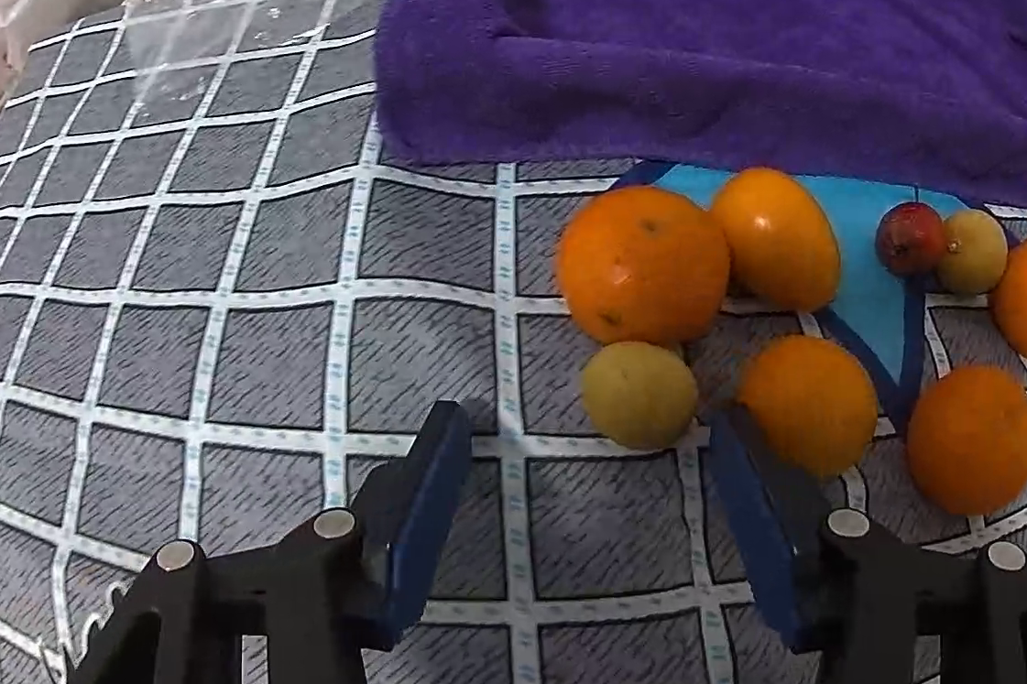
How wide is the orange fruit near (642, 266) where the fingers would close on it?
It measures about 41mm.
How wide is the pale yellow fruit near (637, 389) where the fingers would close on it?
It measures about 25mm.
how far is it the purple towel near (617, 9) to the pale yellow fruit near (637, 389)
I get 167mm.
Let me know the depth of the orange fruit near (642, 266).
Estimated at 124mm.
